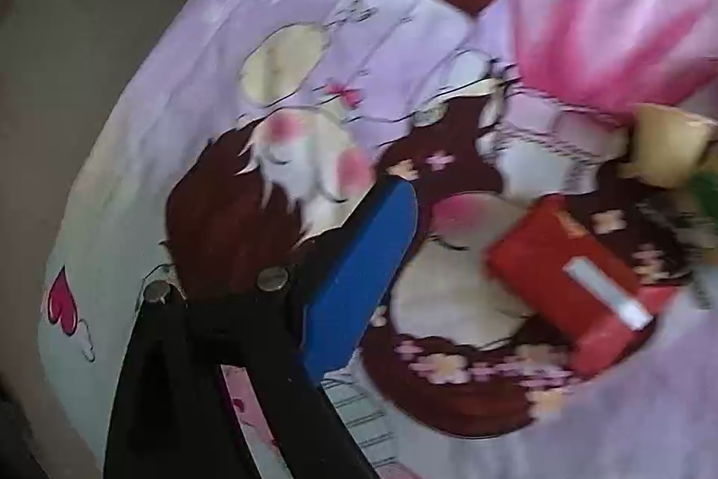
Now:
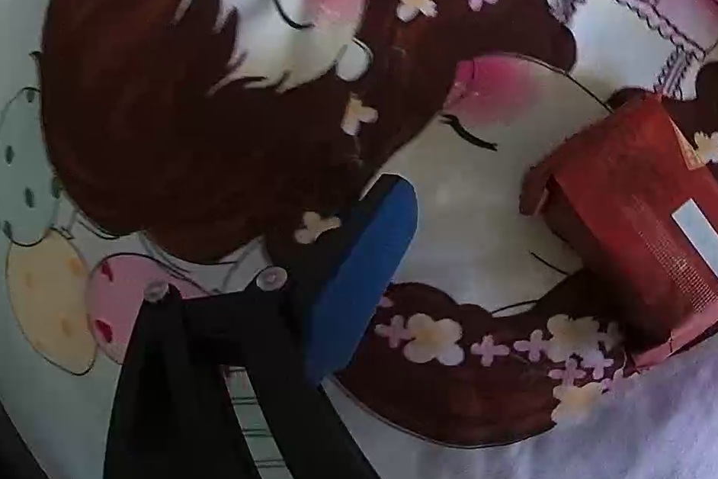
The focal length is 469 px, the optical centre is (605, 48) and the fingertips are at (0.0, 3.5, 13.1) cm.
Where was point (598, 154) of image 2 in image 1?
[516, 240]
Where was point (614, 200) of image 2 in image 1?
[527, 265]
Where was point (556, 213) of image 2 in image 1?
[503, 280]
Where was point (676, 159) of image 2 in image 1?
[561, 233]
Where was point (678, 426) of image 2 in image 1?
[630, 417]
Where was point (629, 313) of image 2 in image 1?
[564, 338]
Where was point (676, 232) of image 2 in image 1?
[572, 279]
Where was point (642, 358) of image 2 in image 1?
[581, 367]
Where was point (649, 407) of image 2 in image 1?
[603, 403]
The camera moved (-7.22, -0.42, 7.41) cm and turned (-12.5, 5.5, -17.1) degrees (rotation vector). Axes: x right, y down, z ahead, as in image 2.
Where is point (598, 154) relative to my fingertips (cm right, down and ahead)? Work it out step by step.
Match in image 1: (516, 240)
Lens distortion: too large to triangulate
Depth: about 11.8 cm
Right of the camera = (x - centre x) * depth / focal length = (598 - 605) * 11.8 / 469 = -0.2 cm
Down from the camera = (y - centre y) * depth / focal length = (154 - 48) * 11.8 / 469 = 2.7 cm
From the fingertips = (right, down, depth) - fingertips = (-0.2, 2.7, 11.8) - (0.0, 3.5, 13.1) = (-0.2, -0.8, -1.3) cm
Between the fingers? maybe
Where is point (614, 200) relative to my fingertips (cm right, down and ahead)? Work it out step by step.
Match in image 1: (527, 265)
Lens distortion: too large to triangulate
Depth: about 11.5 cm
Right of the camera: about 0.2 cm
Down from the camera: about 3.9 cm
From the fingertips = (right, down, depth) - fingertips = (0.2, 3.9, 11.5) - (0.0, 3.5, 13.1) = (0.2, 0.4, -1.6) cm
Between the fingers? yes
